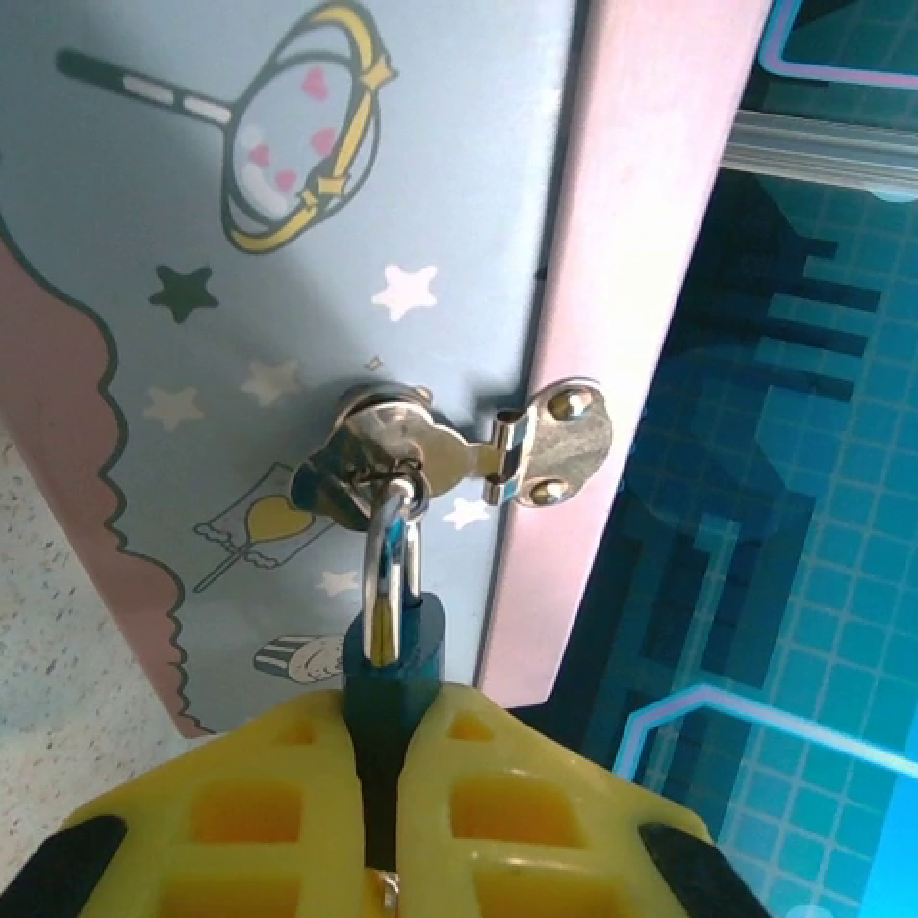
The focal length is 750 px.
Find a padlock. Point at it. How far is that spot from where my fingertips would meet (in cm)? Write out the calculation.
Where the fingertips would meet: pixel (379, 736), depth: about 9.3 cm
Padlock: pixel (393, 643), depth: about 8.0 cm
Forward = object depth - fingertip depth = 8.0 - 9.3 = -1.3 cm
Right of the fingertips: about 0.1 cm
Down from the fingertips: about -1.5 cm
Straight-line distance = sqrt(forward^2 + right^2 + down^2) = sqrt((-1.3)^2 + 0.1^2 + (-1.5)^2) = 2.0 cm
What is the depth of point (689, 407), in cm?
69.4
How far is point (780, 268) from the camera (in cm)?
68.9
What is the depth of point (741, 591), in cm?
65.7
